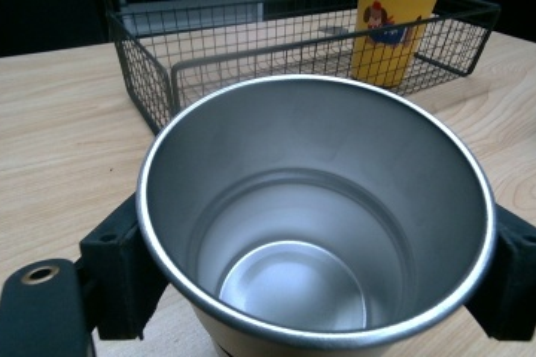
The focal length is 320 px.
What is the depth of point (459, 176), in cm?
7.5
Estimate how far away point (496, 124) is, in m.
0.307
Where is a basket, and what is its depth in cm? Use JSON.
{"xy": [194, 48], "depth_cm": 43.7}
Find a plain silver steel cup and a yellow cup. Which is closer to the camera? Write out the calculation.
Plain silver steel cup: pixel (316, 210), depth ≈ 12.0 cm
Yellow cup: pixel (384, 48), depth ≈ 32.1 cm
Comparison: 12.0 < 32.1
Answer: plain silver steel cup
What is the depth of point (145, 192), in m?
0.066
